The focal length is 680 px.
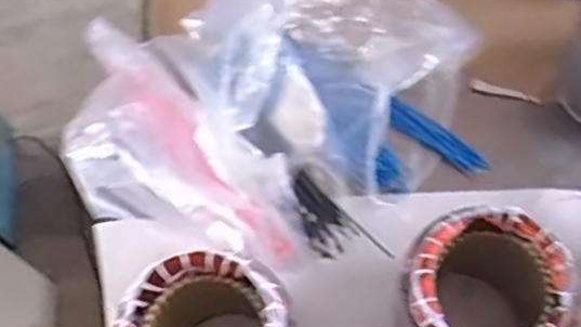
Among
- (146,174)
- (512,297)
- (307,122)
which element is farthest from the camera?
(307,122)

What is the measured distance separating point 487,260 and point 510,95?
0.234 metres

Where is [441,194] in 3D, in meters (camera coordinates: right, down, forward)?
(0.176, 0.036, 0.781)

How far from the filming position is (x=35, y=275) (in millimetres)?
1527

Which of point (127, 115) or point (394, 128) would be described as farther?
point (394, 128)

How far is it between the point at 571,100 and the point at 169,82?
0.473 m

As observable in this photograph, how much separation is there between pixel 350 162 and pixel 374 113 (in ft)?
0.317

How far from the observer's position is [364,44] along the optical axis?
804 mm

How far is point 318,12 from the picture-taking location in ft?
2.718

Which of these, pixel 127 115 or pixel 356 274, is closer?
pixel 127 115

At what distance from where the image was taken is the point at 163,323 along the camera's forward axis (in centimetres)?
71.6

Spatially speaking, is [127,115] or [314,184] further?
[314,184]

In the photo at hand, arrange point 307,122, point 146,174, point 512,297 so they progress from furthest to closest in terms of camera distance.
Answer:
point 307,122, point 512,297, point 146,174

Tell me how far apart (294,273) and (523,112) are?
357mm

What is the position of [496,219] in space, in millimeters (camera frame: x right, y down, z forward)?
(186, 50, 602)

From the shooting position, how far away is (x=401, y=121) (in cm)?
82.6

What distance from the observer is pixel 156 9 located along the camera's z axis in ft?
3.181

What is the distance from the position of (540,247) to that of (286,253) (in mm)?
257

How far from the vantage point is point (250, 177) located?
67.2 cm

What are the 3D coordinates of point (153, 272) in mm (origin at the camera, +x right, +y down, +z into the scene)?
(-117, 93, 589)

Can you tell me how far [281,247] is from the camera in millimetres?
713

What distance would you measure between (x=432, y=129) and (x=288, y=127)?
0.175 metres

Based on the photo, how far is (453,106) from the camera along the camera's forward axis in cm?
82.5
